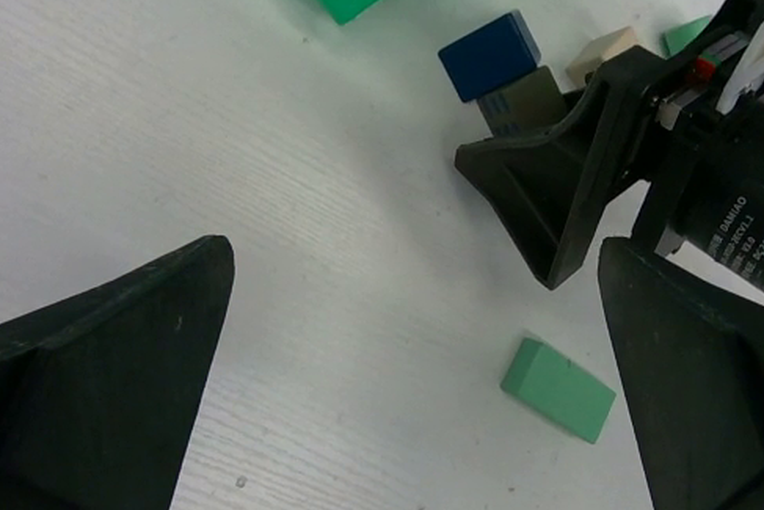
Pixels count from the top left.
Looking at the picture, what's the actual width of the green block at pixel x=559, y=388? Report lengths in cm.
3.1
